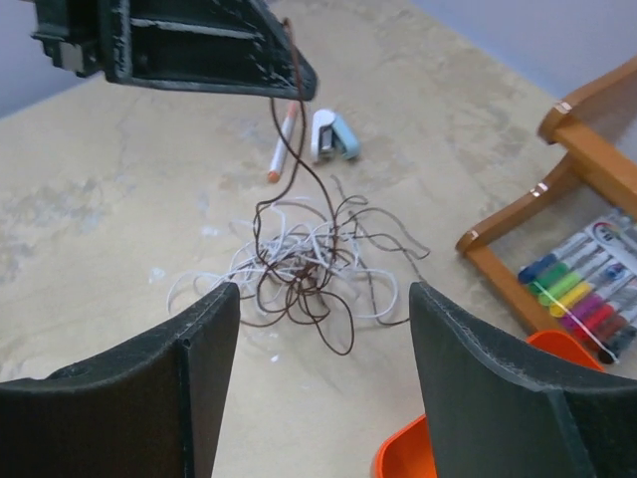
Is the orange tray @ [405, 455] inside 20 inches of the manipulator's finger tips? -> yes
